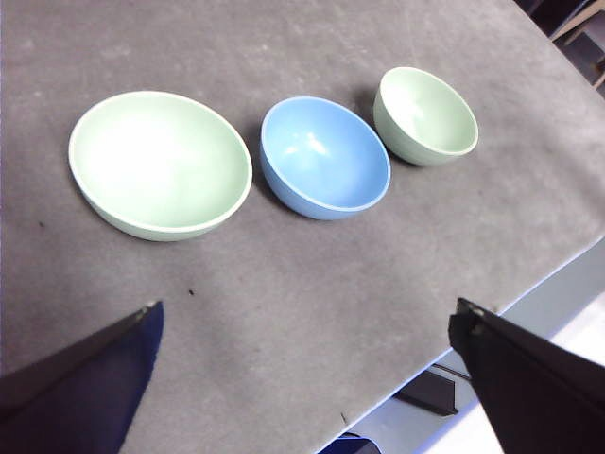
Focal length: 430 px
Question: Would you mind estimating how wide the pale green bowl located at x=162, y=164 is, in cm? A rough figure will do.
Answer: approx. 14cm

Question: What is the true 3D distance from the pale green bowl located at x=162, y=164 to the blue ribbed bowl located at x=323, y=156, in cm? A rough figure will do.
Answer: approx. 17cm

